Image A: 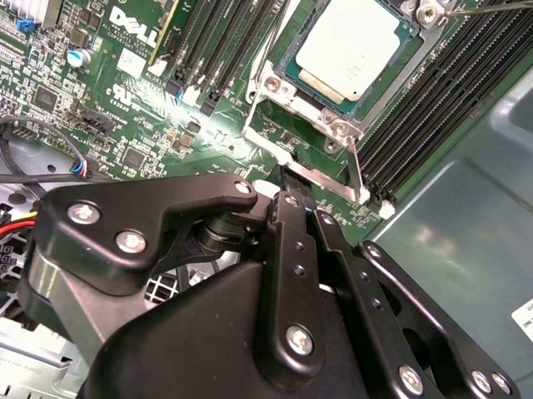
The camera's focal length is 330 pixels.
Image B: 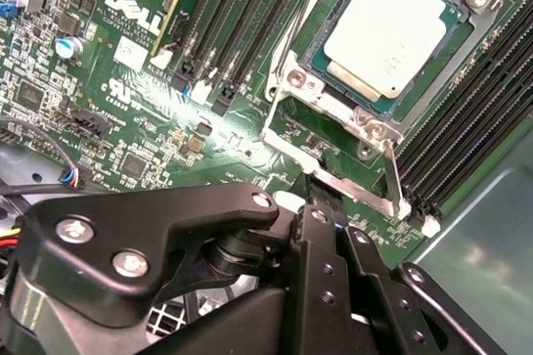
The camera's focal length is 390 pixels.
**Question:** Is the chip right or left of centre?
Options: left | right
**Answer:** left

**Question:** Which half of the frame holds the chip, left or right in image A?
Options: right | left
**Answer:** left

